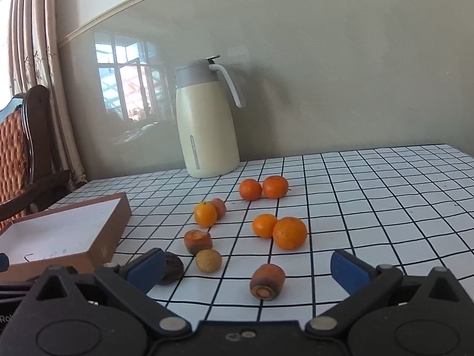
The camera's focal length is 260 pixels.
**If the camera's near clipping plane were pushed steadily outward, which of the small tan fruit at pixel (207, 260) or the grey lid would get clipped first?**
the small tan fruit

**Compared with the brownish-orange stub, does the grey lid have more room between it and the photo's top edge?**
no

**Moving at the same steady speed straight from the camera, which could the gripper reach last, the brownish-orange stub or the grey lid?**
the grey lid

